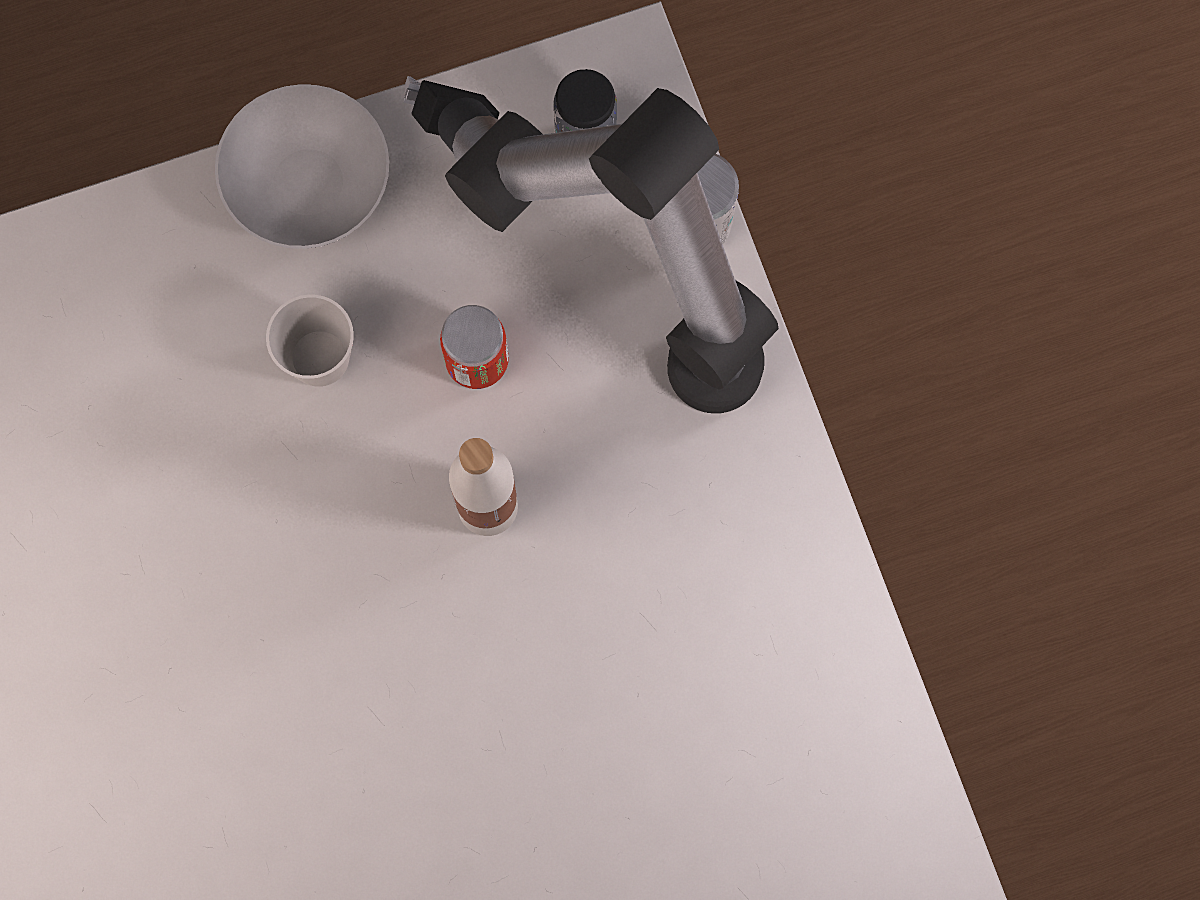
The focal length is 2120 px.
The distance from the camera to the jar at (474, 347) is 2.05m.
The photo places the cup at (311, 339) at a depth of 2.15m.
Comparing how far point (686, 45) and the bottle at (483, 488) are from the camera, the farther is point (686, 45).
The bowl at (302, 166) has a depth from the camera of 2.19m.
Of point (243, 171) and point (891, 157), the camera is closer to point (243, 171).
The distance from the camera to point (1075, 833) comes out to 2.83m.
